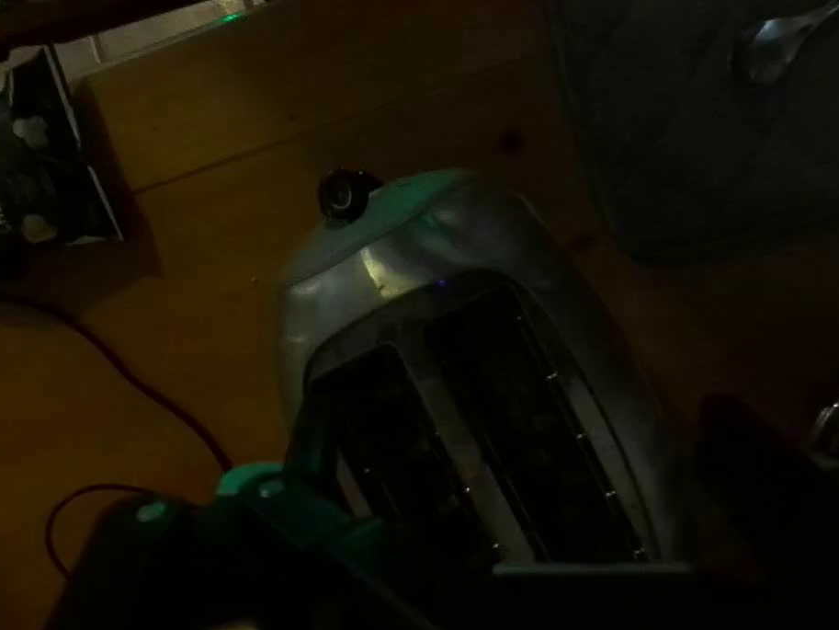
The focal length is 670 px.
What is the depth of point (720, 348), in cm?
41.9
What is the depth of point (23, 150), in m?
0.40
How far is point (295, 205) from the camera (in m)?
0.43
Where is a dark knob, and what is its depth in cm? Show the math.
Pixel: (345, 185)
Endpoints: (327, 217), (360, 170)
Size in the image = sqrt((360 - 327)**2 + (217 - 170)**2) = 57 px
True size ~ 2.5 cm
Depth = focal length * true size / size in the image = 670 * 2.5 / 57 = 29.4 cm
